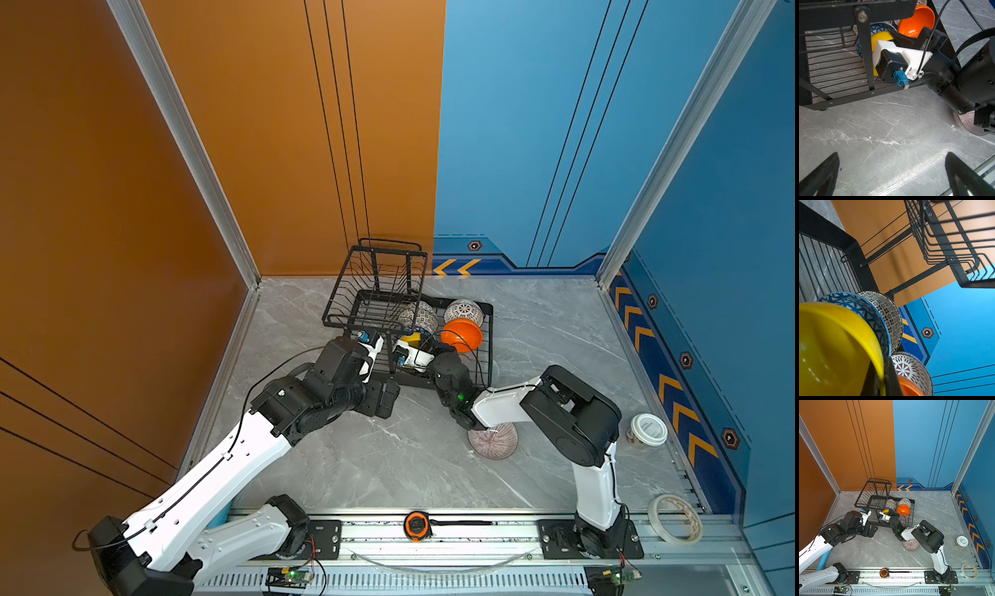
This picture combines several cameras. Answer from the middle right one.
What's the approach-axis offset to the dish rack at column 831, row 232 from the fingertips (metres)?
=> 0.220 m.
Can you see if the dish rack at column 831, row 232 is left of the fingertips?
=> Yep.
